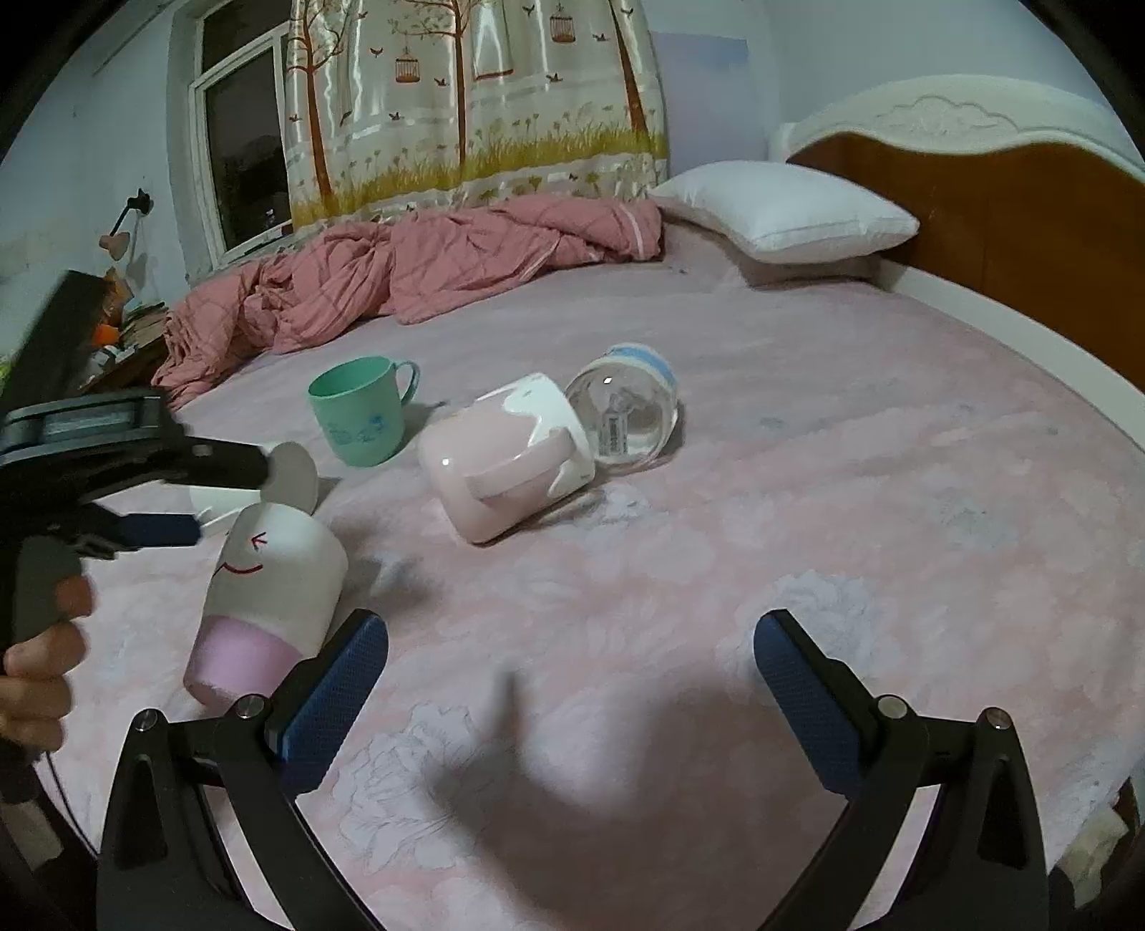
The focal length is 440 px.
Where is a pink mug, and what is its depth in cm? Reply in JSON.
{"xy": [499, 460], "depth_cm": 24.4}
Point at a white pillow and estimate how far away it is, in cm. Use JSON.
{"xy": [788, 215], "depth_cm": 59.6}
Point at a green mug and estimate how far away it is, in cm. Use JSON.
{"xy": [356, 399], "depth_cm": 35.7}
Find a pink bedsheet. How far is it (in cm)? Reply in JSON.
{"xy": [872, 470], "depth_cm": 25.8}
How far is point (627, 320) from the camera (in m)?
0.634
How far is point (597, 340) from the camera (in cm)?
57.4
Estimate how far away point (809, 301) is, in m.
0.629
